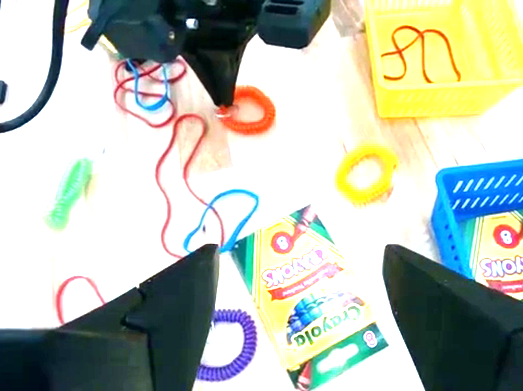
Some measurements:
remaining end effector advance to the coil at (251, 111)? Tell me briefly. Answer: Approximately 0.242 m.
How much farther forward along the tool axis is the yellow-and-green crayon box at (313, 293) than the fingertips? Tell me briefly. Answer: The yellow-and-green crayon box at (313, 293) is 0.115 m ahead.
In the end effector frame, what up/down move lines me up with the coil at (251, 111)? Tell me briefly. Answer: I'd say 0.015 m up.
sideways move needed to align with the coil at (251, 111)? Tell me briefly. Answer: 0.026 m left, more or less.
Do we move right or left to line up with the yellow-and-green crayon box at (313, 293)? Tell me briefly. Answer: I'd say right.
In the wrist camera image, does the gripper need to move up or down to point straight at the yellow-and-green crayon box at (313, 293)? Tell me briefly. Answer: That's a move down.
